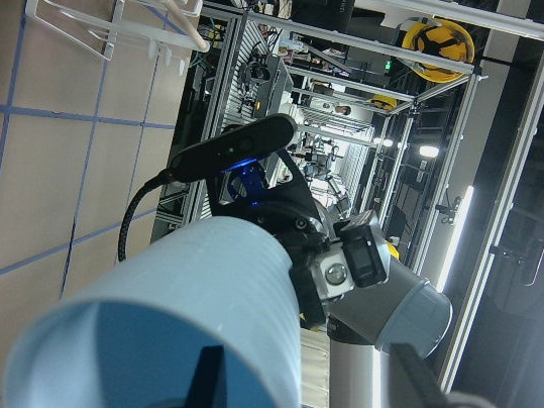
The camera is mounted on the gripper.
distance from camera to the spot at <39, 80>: 65.6 cm
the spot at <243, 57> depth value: 196.9 cm
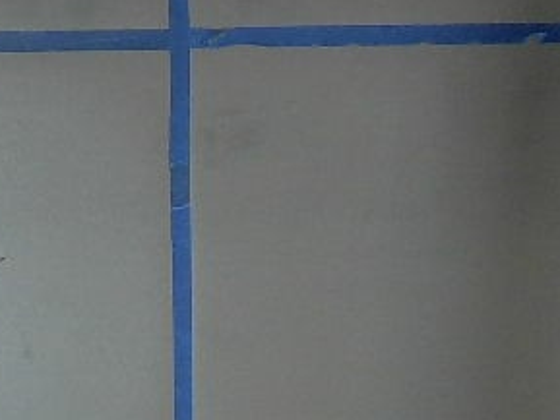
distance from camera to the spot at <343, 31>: 46.0 cm
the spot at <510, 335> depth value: 49.2 cm
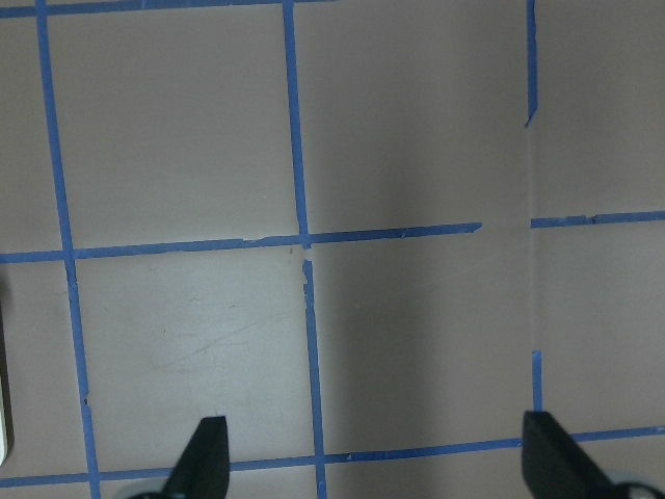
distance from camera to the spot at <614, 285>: 51.3 cm
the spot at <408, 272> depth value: 50.2 cm
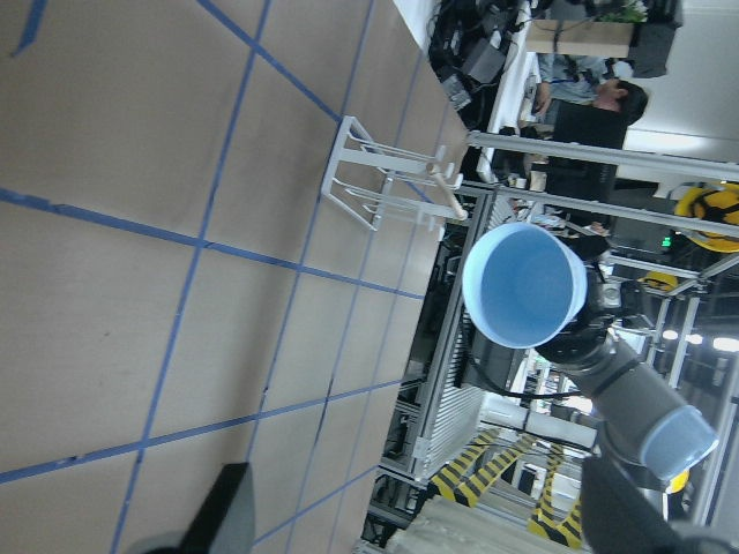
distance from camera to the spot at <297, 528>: 106.2 cm
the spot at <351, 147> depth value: 89.2 cm
